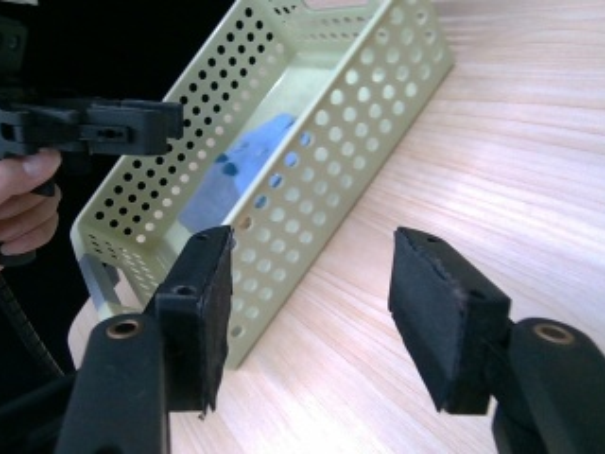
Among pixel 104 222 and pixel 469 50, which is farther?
pixel 104 222

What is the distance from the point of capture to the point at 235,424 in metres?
0.259

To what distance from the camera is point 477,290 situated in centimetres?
7.4

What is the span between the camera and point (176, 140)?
38.7 cm

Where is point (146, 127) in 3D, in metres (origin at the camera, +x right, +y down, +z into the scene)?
(-0.083, -0.053, 0.214)

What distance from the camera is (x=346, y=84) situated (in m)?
0.239

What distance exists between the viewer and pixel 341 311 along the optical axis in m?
0.253

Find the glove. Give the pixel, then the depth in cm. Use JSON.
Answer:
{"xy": [239, 171], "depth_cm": 34.9}

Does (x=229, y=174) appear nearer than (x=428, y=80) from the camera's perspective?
No

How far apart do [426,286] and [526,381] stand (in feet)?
0.091

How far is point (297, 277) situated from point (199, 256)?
194mm

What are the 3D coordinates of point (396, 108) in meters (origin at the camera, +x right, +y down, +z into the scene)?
(0.061, -0.077, 0.274)

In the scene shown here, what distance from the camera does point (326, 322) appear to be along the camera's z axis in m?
0.256

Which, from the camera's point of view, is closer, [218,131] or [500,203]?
[500,203]

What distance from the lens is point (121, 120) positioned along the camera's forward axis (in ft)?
0.693

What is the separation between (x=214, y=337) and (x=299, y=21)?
364mm

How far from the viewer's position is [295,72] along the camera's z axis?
41.7 cm

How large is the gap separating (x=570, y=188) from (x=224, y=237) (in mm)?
188
